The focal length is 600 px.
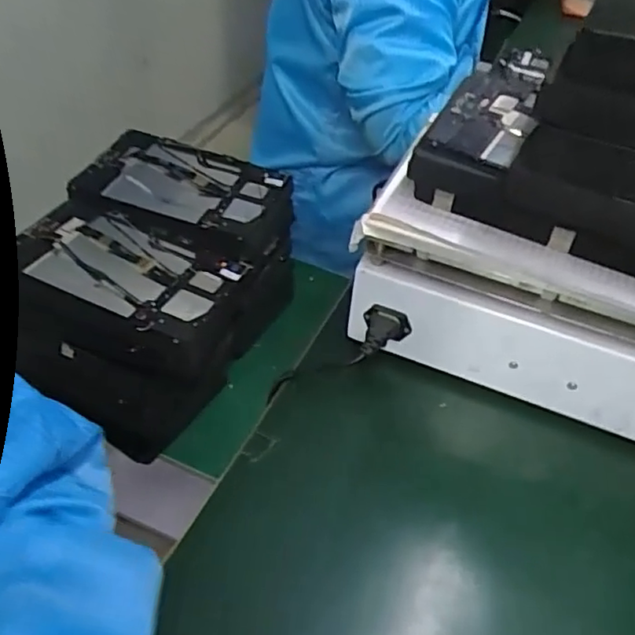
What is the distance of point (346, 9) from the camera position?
2.459 ft

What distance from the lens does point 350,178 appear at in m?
1.01

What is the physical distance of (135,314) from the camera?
2.042ft

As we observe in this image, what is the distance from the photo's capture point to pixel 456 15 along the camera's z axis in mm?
788

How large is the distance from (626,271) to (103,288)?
50.2cm

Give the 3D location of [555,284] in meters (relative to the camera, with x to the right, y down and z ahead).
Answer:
(0.170, -0.023, 0.431)

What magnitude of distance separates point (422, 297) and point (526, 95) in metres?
0.19

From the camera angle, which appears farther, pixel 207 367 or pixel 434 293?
pixel 207 367

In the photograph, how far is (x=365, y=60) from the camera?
0.78 meters

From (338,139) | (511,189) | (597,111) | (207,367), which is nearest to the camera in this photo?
(597,111)

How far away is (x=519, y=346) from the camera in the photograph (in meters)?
0.49

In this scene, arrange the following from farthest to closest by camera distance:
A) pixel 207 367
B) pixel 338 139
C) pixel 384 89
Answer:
1. pixel 338 139
2. pixel 384 89
3. pixel 207 367

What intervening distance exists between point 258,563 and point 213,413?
356 millimetres

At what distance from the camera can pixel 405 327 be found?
0.53 meters

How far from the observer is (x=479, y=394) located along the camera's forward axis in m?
0.54

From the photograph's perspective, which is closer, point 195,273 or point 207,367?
point 207,367

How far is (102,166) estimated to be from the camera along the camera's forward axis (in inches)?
31.99

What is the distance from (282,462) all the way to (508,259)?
234mm

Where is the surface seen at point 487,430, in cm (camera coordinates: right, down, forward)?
(14.6, 9.7, 52.0)

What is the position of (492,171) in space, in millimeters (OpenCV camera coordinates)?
(125, -105, 434)

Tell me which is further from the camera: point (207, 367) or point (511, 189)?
point (207, 367)

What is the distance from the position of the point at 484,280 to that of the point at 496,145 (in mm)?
102

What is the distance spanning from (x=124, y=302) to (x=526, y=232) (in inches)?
15.91
